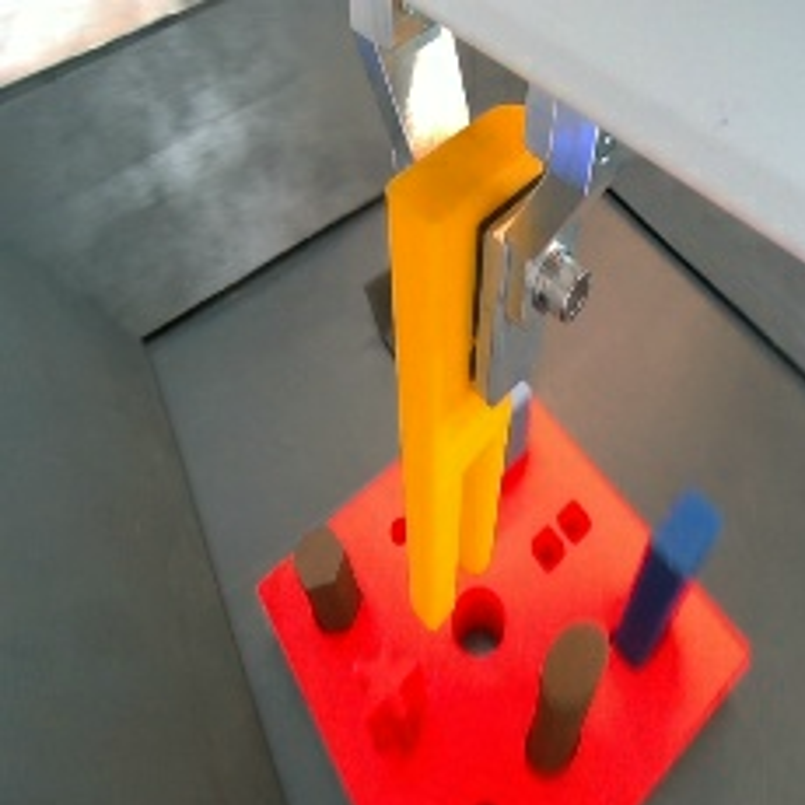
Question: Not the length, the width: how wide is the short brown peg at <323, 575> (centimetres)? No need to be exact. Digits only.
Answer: 3

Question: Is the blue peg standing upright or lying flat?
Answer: The blue peg is standing upright in the board.

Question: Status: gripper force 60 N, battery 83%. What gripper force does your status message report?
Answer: 60 N

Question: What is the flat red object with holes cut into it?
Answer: It is a pegboard with pegs standing in some of its holes.

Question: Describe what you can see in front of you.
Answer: My metal gripper is holding a yellow-orange two-pronged piece above a red board with holes. Brown pegs, a blue peg and a red star-shaped peg stand on the board. The board sits on the floor of a grey bin.

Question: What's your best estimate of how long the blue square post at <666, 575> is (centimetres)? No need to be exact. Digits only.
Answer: 10

